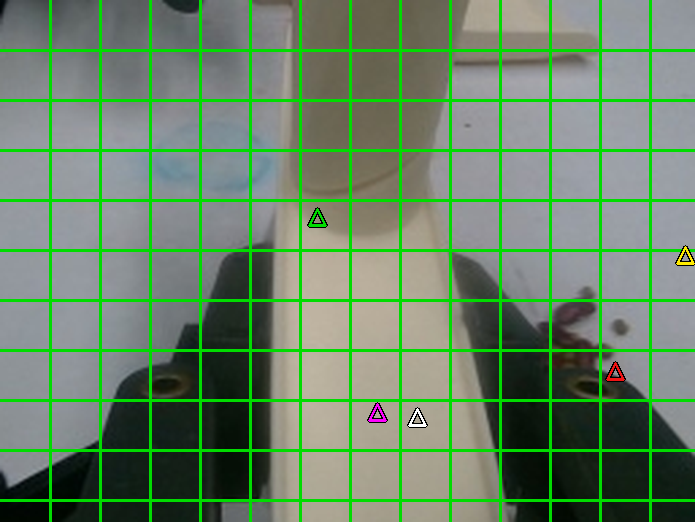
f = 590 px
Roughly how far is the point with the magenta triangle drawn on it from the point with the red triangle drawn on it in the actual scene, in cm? 13.9
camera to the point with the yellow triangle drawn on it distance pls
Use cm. 23.0
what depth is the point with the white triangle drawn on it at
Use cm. 7.5
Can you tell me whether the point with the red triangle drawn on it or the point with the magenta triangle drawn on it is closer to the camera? point with the magenta triangle drawn on it
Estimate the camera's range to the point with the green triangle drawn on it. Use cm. 9.9
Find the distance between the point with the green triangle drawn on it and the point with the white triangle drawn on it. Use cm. 3.9
